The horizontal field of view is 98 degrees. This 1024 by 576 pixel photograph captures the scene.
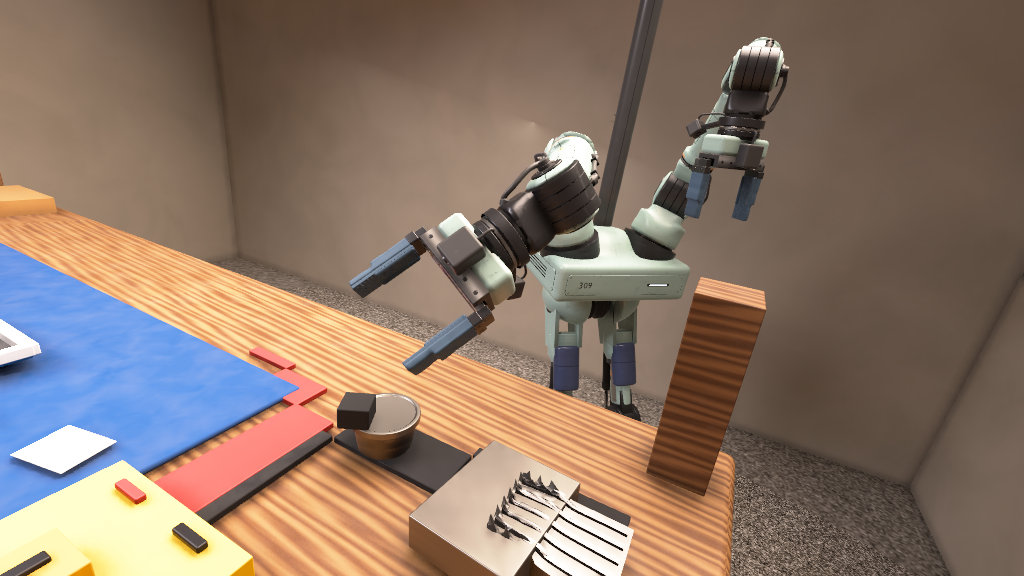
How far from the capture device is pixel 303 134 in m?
2.80

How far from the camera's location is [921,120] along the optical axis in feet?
4.92

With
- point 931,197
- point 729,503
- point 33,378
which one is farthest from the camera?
point 931,197

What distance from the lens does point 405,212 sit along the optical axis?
2596 mm

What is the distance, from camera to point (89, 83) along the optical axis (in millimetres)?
2451

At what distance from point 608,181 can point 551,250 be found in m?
0.25

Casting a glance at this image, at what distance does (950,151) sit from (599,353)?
4.927 feet

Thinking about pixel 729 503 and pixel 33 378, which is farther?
pixel 33 378

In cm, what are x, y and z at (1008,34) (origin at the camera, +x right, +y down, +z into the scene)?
(151.3, -77.2, 136.1)

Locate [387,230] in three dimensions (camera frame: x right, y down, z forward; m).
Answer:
(-0.751, -0.347, 2.694)

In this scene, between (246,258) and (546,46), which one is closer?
(546,46)

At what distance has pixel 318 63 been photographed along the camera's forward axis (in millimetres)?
2603

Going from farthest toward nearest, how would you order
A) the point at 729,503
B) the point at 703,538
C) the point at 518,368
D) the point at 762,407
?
1. the point at 518,368
2. the point at 762,407
3. the point at 729,503
4. the point at 703,538

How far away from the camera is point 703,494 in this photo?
2.004 ft

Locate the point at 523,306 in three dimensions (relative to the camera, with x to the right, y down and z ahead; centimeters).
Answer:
(6.2, 9.9, 239.7)

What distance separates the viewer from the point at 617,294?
1123 mm

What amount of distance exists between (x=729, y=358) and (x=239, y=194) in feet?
11.80

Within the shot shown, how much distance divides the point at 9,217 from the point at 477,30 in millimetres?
1872

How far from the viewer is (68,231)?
1340mm

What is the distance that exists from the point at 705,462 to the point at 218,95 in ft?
12.04

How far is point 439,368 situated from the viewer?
0.85m

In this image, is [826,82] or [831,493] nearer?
[826,82]

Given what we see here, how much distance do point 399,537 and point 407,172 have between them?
2.27 m
